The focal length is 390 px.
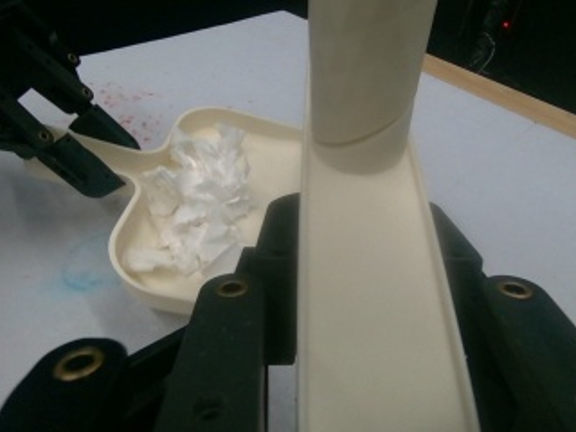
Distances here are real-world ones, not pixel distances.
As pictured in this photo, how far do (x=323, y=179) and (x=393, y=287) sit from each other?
0.03m

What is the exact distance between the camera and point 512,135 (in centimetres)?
35.4

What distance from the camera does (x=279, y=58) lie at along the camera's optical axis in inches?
18.18

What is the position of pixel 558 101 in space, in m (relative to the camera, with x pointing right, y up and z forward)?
(1.115, 0.472, 1.520)

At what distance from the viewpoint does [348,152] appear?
97 millimetres

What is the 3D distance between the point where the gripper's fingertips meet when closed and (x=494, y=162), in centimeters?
27.0

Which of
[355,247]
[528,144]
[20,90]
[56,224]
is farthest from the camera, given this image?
[528,144]

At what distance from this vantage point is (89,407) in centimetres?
5.3

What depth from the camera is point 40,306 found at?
8.64 inches

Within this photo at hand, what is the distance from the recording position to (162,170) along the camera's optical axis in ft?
0.81

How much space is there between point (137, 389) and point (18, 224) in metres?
0.25

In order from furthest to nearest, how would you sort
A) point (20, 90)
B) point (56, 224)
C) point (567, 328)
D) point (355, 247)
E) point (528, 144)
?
point (528, 144) > point (56, 224) > point (20, 90) > point (355, 247) > point (567, 328)

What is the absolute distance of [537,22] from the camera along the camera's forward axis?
4.958 feet

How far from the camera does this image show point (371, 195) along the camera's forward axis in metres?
0.09

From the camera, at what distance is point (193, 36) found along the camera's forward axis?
0.50m

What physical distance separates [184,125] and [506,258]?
0.24 meters

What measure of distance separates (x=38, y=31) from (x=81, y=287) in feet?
0.48

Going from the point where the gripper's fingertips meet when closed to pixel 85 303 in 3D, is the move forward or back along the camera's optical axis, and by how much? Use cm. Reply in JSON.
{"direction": "forward", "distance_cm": 11.0}

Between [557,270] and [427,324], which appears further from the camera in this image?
[557,270]

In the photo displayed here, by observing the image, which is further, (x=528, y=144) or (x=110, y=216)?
(x=528, y=144)

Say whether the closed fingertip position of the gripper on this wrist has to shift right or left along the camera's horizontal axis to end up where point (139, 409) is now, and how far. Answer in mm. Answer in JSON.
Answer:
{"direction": "left", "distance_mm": 41}

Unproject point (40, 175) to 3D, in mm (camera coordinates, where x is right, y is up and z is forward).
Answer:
(-150, 25, 250)

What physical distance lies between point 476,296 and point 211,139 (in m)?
0.25

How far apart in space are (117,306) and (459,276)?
0.638 feet

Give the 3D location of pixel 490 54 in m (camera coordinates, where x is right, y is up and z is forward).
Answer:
(0.905, 0.721, 1.674)

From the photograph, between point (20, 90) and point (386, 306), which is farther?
point (20, 90)

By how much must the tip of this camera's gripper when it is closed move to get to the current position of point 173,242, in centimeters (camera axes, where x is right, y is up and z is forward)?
(-8.2, -0.8, 11.6)
